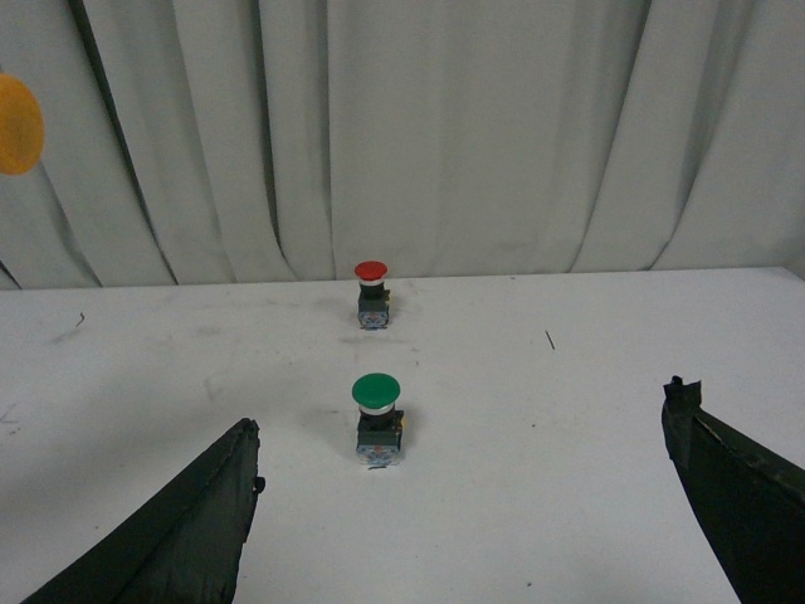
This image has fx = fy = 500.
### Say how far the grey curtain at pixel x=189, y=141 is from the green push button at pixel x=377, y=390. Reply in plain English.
Measured point to point, the grey curtain at pixel x=189, y=141 and the green push button at pixel x=377, y=390 are 40.7 centimetres apart.

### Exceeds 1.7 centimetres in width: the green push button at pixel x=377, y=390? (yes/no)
yes

